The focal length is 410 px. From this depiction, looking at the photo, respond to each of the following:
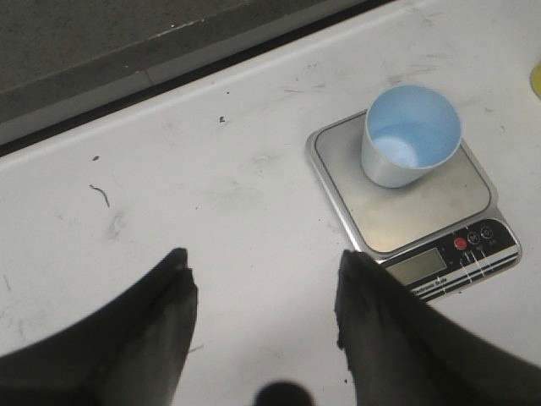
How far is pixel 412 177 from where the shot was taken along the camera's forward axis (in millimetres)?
353

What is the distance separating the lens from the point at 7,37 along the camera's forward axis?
403mm

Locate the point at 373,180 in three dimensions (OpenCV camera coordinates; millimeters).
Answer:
(98, -3, 400)

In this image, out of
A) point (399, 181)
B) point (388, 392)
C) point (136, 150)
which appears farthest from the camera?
point (136, 150)

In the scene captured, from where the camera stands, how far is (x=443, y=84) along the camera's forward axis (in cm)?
48.3

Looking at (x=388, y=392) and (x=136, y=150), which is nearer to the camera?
(x=388, y=392)

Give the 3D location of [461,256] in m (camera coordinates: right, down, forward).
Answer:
(0.180, 0.068, 0.394)

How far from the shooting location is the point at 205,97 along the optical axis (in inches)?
19.19

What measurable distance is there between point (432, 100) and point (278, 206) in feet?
0.599

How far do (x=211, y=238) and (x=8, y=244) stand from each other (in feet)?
0.695

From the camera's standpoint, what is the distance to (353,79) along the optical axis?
19.26 inches

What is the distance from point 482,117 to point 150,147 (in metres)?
0.372

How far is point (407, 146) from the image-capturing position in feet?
1.348

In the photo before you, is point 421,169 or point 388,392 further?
point 421,169

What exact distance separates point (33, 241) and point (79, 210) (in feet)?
0.179

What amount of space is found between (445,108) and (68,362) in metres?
0.338

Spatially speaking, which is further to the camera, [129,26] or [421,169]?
[129,26]

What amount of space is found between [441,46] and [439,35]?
0.016 meters

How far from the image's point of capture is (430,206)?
39.6 centimetres

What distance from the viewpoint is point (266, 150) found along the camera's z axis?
462 mm

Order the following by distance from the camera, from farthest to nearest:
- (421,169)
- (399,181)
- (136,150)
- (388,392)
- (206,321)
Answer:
(136,150), (206,321), (399,181), (421,169), (388,392)

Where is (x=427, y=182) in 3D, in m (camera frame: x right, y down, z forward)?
(0.151, -0.002, 0.404)

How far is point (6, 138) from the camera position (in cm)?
45.6
